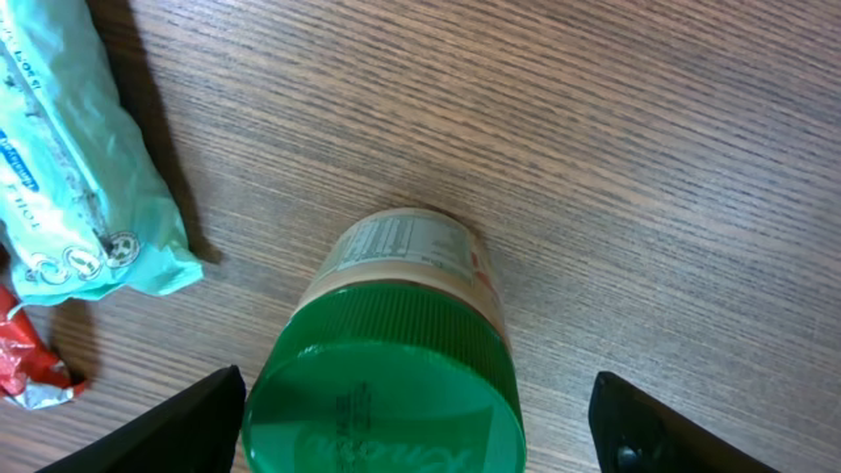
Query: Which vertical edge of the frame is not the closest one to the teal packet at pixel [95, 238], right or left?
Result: Right.
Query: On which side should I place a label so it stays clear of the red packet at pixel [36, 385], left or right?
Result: Right.
